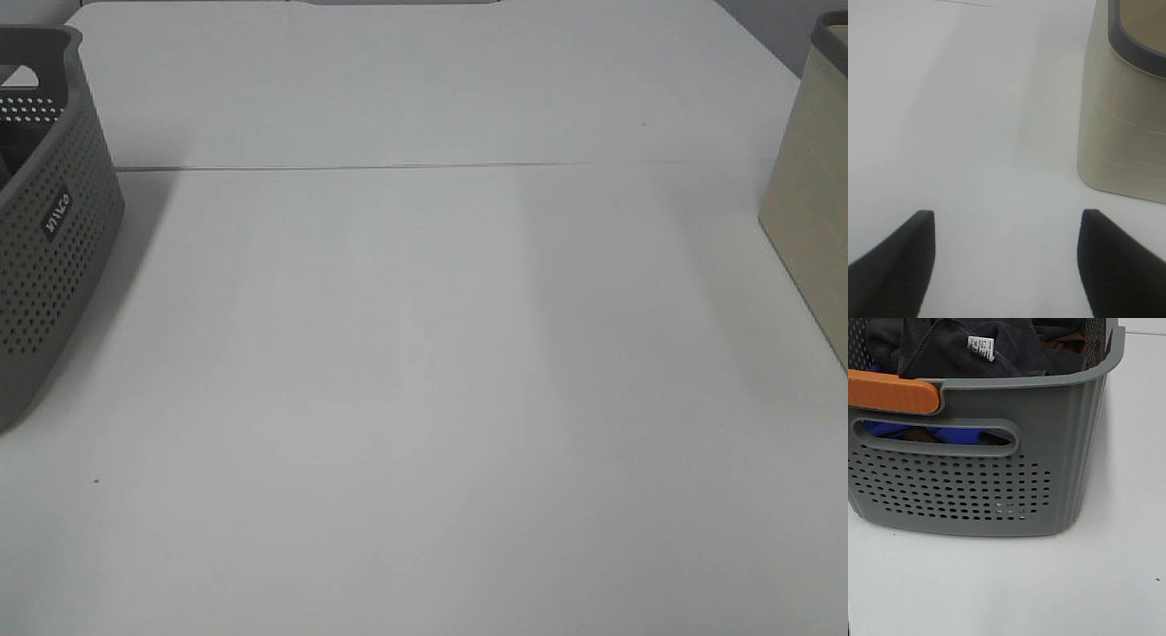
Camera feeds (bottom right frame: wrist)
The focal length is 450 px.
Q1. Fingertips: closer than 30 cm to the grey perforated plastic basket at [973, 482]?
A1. yep

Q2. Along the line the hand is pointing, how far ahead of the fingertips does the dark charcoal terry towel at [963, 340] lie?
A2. 13.9 in

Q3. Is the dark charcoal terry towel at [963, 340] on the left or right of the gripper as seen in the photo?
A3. left

